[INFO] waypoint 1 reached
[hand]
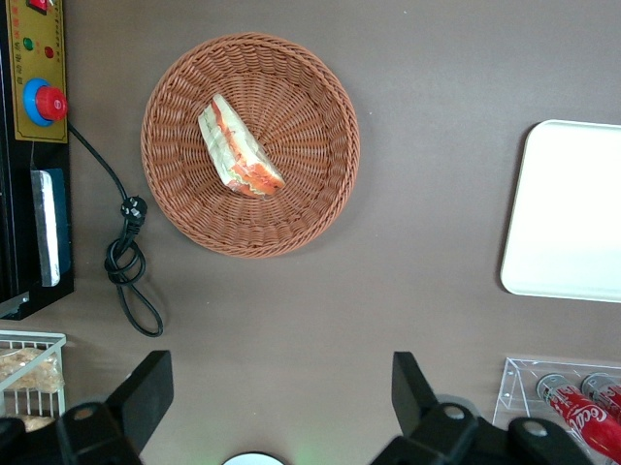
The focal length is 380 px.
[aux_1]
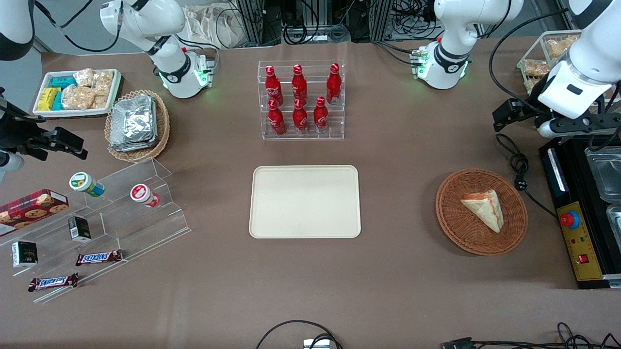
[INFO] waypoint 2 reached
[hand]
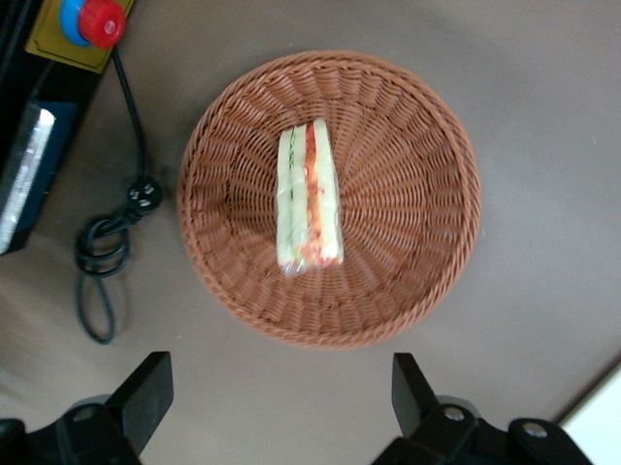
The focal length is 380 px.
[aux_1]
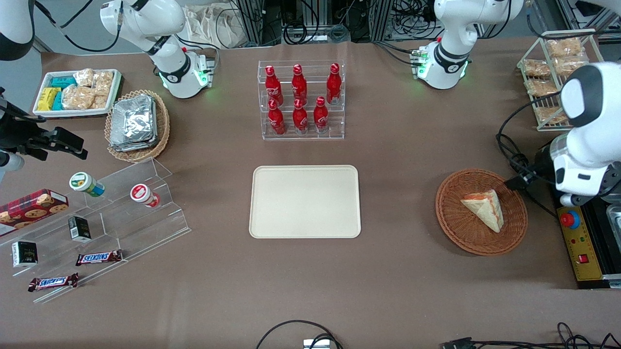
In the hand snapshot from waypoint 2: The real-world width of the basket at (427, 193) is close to 29.2 cm.
